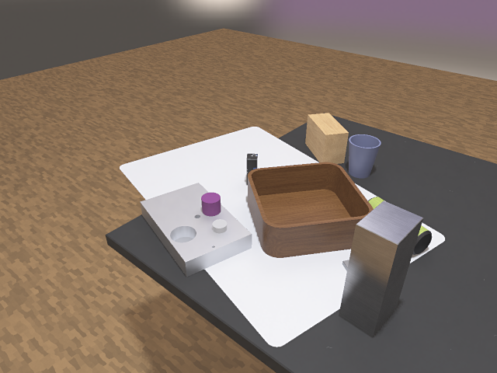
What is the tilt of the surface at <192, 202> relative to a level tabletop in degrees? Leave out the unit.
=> 0
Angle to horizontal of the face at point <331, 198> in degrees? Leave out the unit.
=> 0
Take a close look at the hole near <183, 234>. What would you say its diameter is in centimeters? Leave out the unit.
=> 4.8
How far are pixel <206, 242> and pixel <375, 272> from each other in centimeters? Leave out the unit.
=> 30.8
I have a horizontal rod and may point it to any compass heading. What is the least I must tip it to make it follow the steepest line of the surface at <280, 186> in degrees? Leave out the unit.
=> 90
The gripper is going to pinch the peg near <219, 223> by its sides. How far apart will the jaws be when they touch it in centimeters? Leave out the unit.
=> 2.7
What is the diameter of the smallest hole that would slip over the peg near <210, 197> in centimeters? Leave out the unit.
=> 3.8
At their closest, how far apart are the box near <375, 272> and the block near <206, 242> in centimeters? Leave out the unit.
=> 20.6
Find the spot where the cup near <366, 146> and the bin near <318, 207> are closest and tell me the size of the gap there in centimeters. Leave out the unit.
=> 7.8
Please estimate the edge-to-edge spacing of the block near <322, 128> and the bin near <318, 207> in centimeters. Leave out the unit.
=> 10.8
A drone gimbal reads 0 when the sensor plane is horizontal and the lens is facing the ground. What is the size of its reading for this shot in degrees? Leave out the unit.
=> 57
